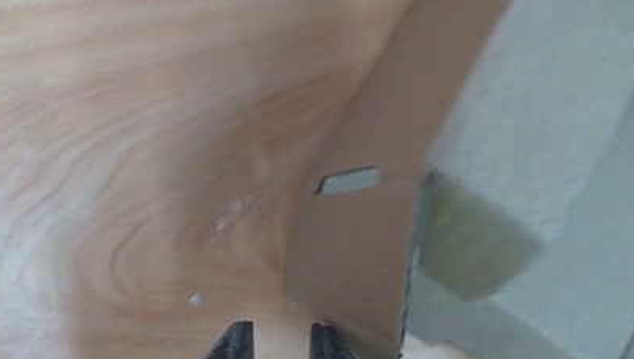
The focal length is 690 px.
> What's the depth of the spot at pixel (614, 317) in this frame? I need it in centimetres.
Approximately 20.2 cm
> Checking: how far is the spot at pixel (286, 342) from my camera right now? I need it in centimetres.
Approximately 17.9 cm
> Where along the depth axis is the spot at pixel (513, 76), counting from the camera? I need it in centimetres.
Approximately 11.1 cm
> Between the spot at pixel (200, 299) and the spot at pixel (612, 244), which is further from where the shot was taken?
The spot at pixel (612, 244)
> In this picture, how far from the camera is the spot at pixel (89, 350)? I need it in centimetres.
Approximately 16.5 cm
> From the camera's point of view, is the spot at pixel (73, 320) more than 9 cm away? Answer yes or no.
Yes
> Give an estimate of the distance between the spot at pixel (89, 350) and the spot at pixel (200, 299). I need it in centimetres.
Approximately 3.0 cm
